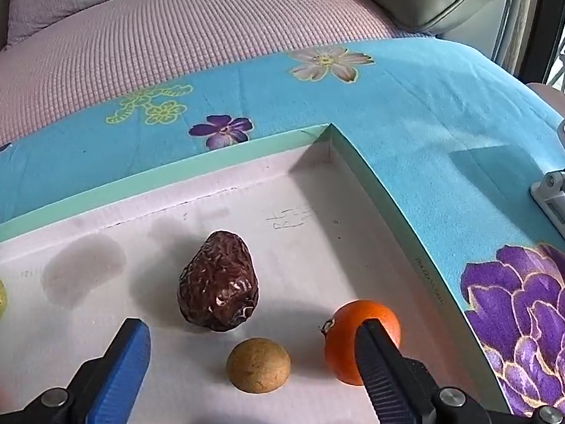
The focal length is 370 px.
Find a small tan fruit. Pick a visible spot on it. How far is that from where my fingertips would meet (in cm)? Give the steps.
Where the fingertips would meet: at (252, 330), depth: about 12.9 cm
Small tan fruit: at (259, 365), depth: about 14.3 cm
Forward = object depth - fingertip depth = 14.3 - 12.9 = 1.4 cm
Right of the fingertips: about 0.3 cm
Down from the fingertips: about 1.9 cm
Total distance = sqrt(forward^2 + right^2 + down^2) = sqrt(1.4^2 + 0.3^2 + 1.9^2) = 2.4 cm
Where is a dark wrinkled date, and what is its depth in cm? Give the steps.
Position in the image: (216, 284)
Edge pixels: (190, 261), (254, 309)
Size in the image = sqrt((254 - 190)^2 + (309 - 261)^2) = 80 px
Actual size: about 3.7 cm
Depth = focal length * actual size / size in the image = 370 * 3.7 / 80 = 17.1 cm
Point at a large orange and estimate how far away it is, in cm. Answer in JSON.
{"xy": [339, 330], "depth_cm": 14.1}
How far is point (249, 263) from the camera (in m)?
0.176
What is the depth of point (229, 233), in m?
0.194
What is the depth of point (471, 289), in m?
0.169
